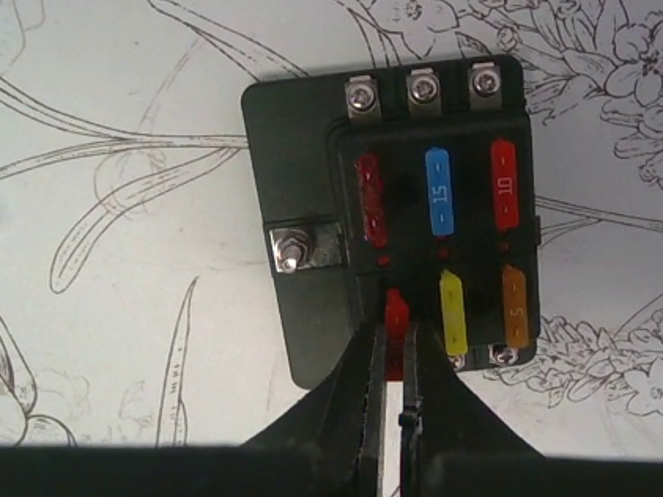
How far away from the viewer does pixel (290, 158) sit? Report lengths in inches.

Roughly 6.2 in.

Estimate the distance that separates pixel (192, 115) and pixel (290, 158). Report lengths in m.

Somewhere around 0.029 m.

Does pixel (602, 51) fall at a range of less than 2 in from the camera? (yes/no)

no

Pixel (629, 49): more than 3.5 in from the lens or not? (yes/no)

yes

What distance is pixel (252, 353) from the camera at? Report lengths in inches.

That's 7.2 in.

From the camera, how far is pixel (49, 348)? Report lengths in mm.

It's 186 mm away.

